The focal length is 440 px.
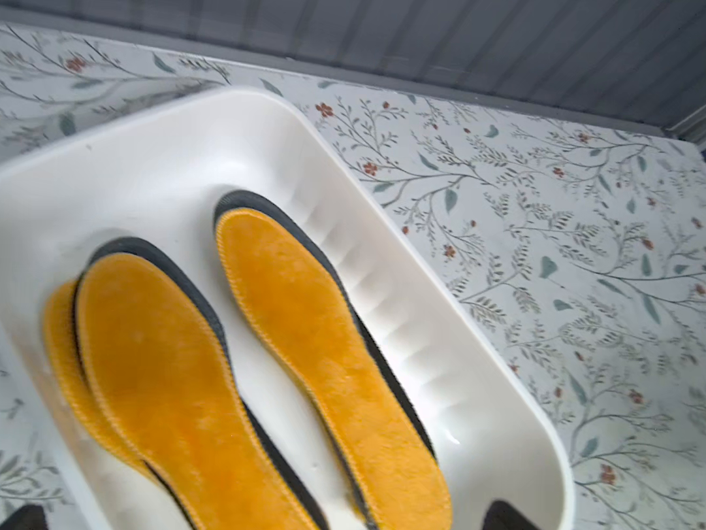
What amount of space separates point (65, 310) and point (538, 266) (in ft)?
1.427

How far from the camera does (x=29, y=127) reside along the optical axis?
30.2cm

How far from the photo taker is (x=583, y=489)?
15.50 inches

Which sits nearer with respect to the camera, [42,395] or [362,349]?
[42,395]

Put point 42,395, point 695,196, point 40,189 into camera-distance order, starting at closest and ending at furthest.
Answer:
point 42,395 < point 40,189 < point 695,196

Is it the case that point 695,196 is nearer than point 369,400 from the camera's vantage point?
No

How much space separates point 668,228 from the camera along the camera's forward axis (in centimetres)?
62.7

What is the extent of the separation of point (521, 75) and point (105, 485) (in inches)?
24.72

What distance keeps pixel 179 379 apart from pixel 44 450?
0.090 m

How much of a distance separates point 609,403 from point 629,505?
79 millimetres

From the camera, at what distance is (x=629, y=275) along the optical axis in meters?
0.550

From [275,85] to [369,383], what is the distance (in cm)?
29.7

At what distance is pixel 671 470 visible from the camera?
0.446 meters

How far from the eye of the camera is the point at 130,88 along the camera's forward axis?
361mm

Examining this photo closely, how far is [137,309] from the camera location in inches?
9.83

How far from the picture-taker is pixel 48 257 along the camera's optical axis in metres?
0.269

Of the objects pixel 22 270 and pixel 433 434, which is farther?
pixel 433 434

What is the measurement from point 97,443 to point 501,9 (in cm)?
55.4

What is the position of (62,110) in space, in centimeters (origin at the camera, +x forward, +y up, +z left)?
(32.2, 11.9, 23.6)

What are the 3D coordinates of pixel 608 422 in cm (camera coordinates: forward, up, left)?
(43.9, -13.0, -21.7)

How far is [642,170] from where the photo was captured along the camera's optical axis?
0.669m

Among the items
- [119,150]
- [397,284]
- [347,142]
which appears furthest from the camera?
[347,142]

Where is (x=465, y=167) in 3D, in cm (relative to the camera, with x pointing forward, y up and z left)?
(51.5, 9.8, -11.5)
